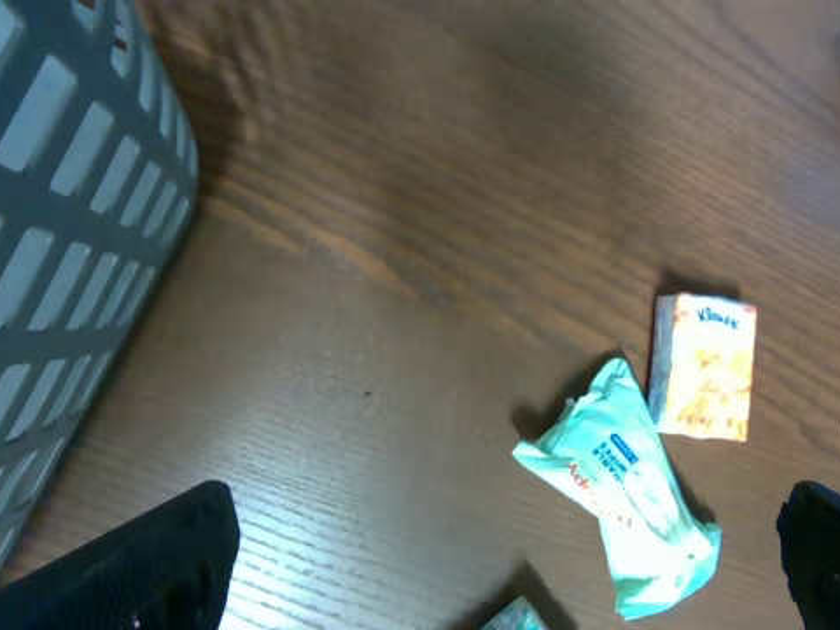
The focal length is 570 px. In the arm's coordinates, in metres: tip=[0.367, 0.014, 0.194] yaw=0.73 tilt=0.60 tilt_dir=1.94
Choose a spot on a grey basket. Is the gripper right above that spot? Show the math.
Grey basket: pixel (69, 165)
Going straight down, the gripper lands at: (406, 417)
Gap right in the picture: about -0.094 m
Gap up in the picture: about 0.072 m
Picture right, in the arm's axes = (cos(yaw), sin(yaw)) = (cos(0.73), sin(0.73)) = (0.745, 0.667)
Picture up, in the arm's axes = (-sin(yaw), cos(yaw)) = (-0.667, 0.745)
Move = gap right * picture right + gap up * picture up = -0.094 * (0.745, 0.667) + 0.072 * (-0.667, 0.745) = (-0.118, -0.009) m
Target = tip + move = (0.367, 0.014) + (-0.118, -0.009) = (0.249, 0.005) m
Length of the move = sqrt((-0.118)^2 + (-0.009)^2) = 0.118 m
Lined up (within 0.02 m)? 0.118 >= 0.02, so no
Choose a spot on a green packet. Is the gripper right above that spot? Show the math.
Green packet: pixel (597, 455)
Going straight down, the gripper lands at: (406, 417)
Gap right in the picture: about 0.089 m
Gap up in the picture: about -0.016 m
Picture right, in the arm's axes = (cos(yaw), sin(yaw)) = (cos(0.73), sin(0.73)) = (0.745, 0.667)
Picture up, in the arm's axes = (-sin(yaw), cos(yaw)) = (-0.667, 0.745)
Move = gap right * picture right + gap up * picture up = 0.089 * (0.745, 0.667) + (-0.016) * (-0.667, 0.745) = (0.077, 0.047) m
Target = tip + move = (0.367, 0.014) + (0.077, 0.047) = (0.444, 0.061) m
Length of the move = sqrt(0.077^2 + 0.047^2) = 0.090 m
Lined up (within 0.02 m)? 0.090 >= 0.02, so no
